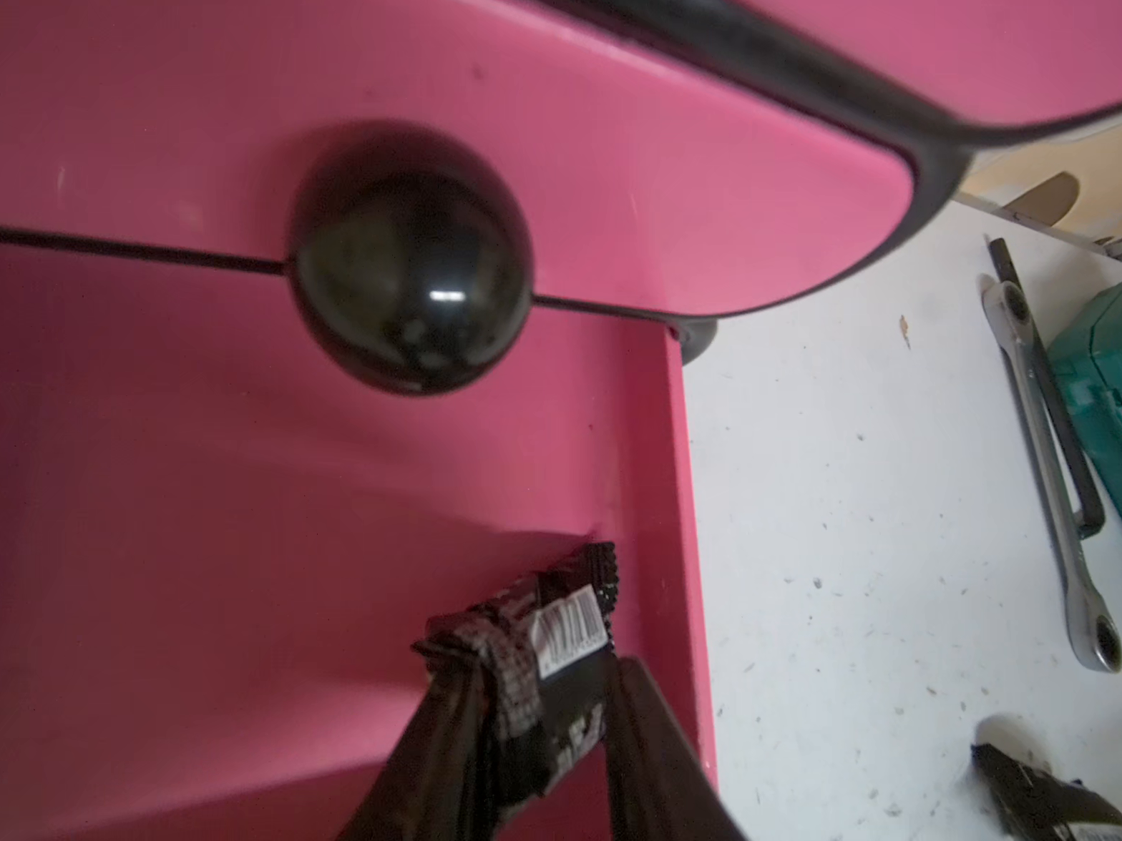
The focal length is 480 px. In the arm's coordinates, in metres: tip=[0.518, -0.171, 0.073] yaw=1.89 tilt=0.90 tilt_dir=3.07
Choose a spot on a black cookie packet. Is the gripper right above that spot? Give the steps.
Black cookie packet: at (564, 628)
Going straight down, the gripper lands at: (530, 674)
Offset right in the image ≈ 0.012 m
Offset up in the image ≈ 0.008 m
Image right, in the arm's axes = (cos(yaw), sin(yaw)) = (cos(1.89), sin(1.89)) = (-0.314, 0.949)
Image up, in the arm's axes = (-sin(yaw), cos(yaw)) = (-0.949, -0.314)
Move = offset right × image right + offset up × image up = 0.012 × (-0.314, 0.949) + 0.008 × (-0.949, -0.314) = (-0.011, 0.009) m
New position = tip + move = (0.518, -0.171) + (-0.011, 0.009) = (0.507, -0.162) m
Length of the move = √((-0.011)² + 0.009²) = 0.014 m
Lined up (within 0.02 m)? 0.014 < 0.02, so yes
